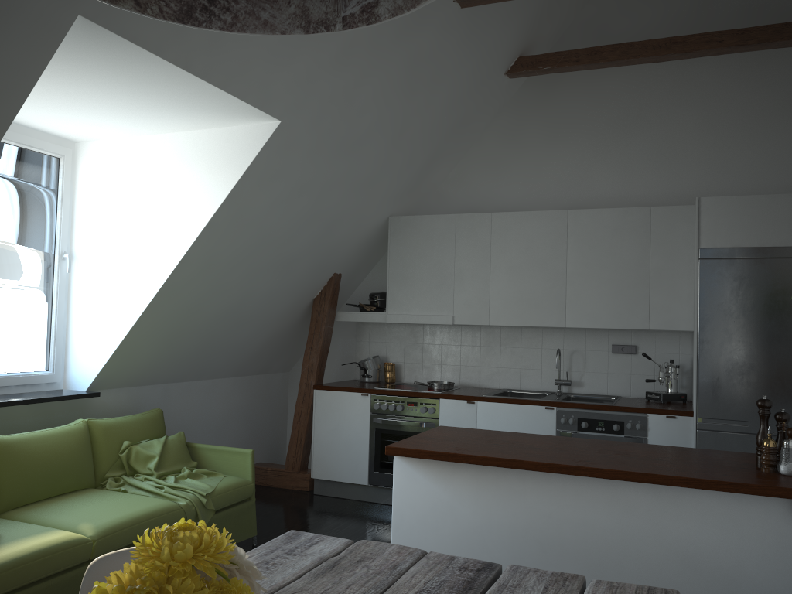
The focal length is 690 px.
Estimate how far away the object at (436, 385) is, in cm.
574.3
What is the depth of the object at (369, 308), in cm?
612.3
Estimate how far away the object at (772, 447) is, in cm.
262.8
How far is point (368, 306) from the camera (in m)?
6.150
